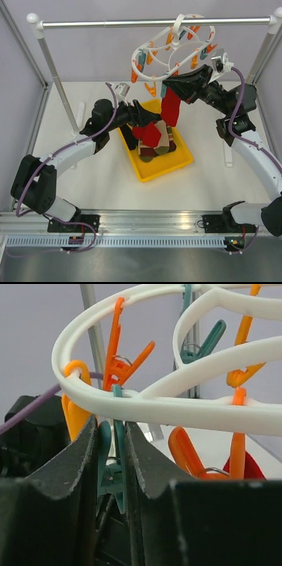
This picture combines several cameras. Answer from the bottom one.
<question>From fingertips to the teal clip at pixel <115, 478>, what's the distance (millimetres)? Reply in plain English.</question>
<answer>The distance separating the teal clip at pixel <115, 478> from the fingertips is 25 mm.</answer>
